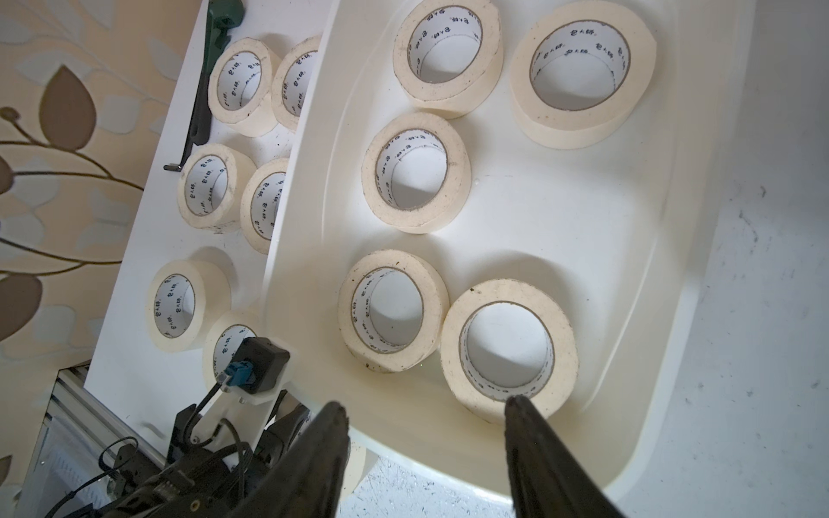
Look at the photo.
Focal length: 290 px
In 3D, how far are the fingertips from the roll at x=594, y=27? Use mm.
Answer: 337 mm
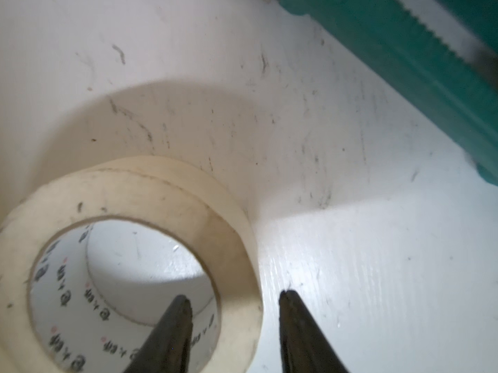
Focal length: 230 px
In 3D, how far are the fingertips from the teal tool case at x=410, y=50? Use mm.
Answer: 109 mm
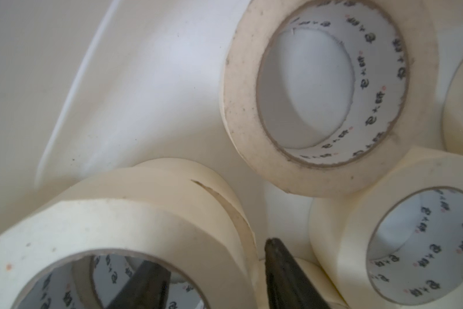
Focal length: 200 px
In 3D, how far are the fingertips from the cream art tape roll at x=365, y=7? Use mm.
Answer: 143 mm
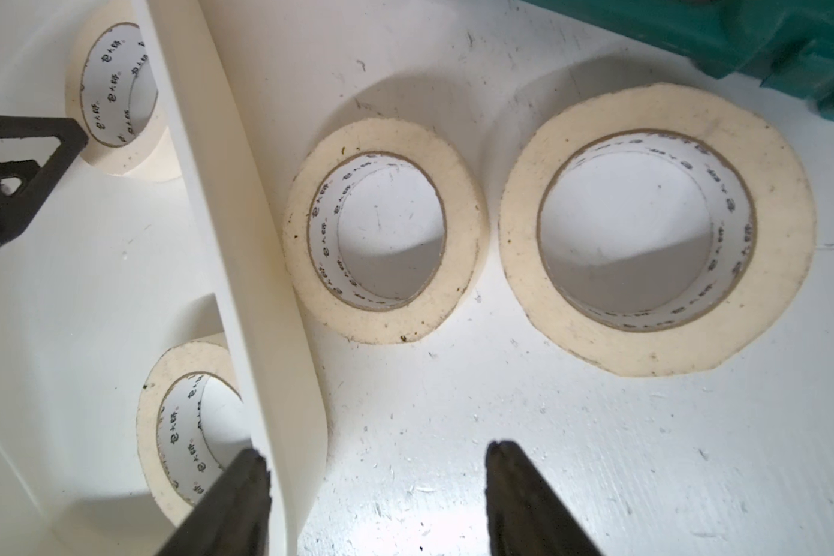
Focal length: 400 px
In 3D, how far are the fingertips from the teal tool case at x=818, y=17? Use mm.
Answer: 206 mm
